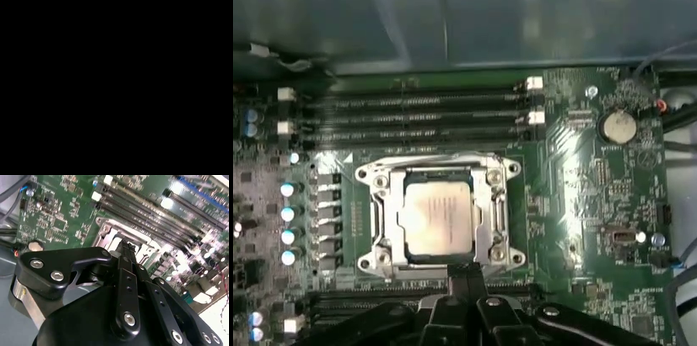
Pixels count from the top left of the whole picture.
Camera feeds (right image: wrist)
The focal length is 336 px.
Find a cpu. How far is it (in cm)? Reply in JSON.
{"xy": [440, 224], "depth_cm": 20.0}
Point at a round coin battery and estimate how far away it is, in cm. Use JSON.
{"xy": [615, 125], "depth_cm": 20.4}
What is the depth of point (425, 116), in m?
0.210
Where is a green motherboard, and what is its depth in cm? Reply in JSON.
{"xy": [590, 186], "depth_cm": 20.8}
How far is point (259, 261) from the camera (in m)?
0.208
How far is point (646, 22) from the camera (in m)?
0.149
